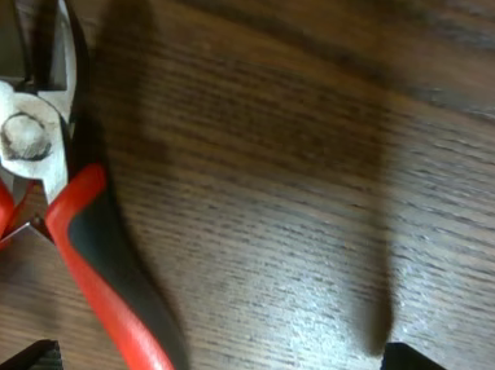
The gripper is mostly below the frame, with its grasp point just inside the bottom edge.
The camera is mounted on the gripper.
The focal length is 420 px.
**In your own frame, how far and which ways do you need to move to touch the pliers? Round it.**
left: 3 centimetres, up: 6 centimetres and back: 0 centimetres

